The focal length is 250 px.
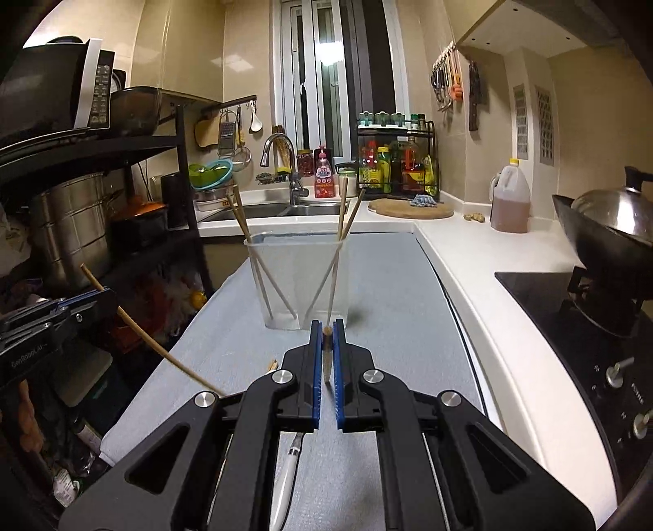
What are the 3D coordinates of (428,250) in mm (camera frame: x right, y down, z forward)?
(258, -43, 599)

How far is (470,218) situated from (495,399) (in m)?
0.74

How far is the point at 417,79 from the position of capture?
1008 millimetres

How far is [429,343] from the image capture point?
346 mm

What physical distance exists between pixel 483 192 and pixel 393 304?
0.68 metres

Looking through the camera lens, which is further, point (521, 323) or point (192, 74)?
point (192, 74)

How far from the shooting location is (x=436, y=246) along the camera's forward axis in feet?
1.88

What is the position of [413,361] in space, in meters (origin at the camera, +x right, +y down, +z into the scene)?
(0.122, 0.131, 0.318)

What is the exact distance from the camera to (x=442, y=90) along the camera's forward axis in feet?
2.73

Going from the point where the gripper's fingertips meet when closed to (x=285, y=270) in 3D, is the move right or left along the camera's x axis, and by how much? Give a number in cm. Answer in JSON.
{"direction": "left", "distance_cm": 6.1}

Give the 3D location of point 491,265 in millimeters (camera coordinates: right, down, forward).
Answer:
(355, -4, 455)

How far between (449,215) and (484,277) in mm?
513

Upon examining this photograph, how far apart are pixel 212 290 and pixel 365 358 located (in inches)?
40.79

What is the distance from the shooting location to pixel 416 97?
1059 mm

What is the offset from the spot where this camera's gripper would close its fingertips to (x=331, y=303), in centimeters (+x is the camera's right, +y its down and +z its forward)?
(0.7, 1.9, 25.7)

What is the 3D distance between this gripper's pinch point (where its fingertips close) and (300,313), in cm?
27.4

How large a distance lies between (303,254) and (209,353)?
217mm

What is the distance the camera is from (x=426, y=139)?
1110 mm

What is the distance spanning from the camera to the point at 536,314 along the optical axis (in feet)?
0.93

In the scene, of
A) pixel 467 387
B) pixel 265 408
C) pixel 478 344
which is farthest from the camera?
pixel 478 344

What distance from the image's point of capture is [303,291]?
1.244 feet

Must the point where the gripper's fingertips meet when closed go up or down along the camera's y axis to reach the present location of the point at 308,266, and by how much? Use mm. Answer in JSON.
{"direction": "up", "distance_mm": 38}

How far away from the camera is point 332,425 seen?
0.791ft

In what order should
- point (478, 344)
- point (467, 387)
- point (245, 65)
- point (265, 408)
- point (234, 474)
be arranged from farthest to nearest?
point (245, 65)
point (478, 344)
point (467, 387)
point (265, 408)
point (234, 474)

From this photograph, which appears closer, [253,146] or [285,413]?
[285,413]

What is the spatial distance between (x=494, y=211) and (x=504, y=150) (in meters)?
0.28

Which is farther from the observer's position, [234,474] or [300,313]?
[300,313]
